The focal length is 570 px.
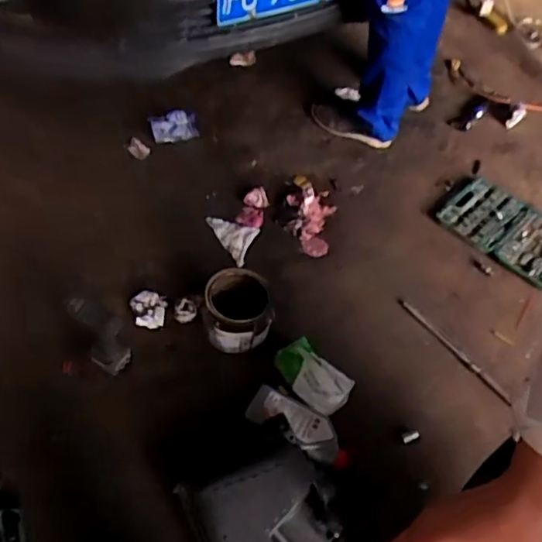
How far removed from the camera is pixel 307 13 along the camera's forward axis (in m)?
1.636

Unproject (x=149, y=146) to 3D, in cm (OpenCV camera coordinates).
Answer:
(-39.5, -40.5, 185.8)

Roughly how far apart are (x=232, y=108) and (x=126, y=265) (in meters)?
0.714

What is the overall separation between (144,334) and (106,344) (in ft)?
0.371

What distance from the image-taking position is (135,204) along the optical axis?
1672 millimetres

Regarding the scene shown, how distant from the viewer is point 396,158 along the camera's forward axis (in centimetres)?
183.4

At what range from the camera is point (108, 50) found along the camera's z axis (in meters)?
1.512

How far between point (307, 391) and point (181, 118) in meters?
1.016

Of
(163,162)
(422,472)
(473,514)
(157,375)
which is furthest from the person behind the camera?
(163,162)

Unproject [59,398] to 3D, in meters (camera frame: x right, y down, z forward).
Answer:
(-0.479, 0.288, 1.289)

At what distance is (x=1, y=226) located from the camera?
63.88 inches

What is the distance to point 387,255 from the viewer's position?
5.246 feet

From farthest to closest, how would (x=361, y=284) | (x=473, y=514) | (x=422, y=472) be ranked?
(x=361, y=284)
(x=422, y=472)
(x=473, y=514)

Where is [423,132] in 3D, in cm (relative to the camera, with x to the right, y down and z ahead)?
(50.8, -46.2, 190.3)

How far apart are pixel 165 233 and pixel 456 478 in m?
1.024

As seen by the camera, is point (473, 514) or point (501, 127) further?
point (501, 127)

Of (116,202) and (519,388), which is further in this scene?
(116,202)

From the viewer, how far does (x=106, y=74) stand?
62.54 inches

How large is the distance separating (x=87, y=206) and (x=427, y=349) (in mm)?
1014

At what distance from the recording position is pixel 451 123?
6.397 feet

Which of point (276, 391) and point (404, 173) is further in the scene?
point (404, 173)

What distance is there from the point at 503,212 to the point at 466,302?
14.49 inches

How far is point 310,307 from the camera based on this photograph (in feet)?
4.944
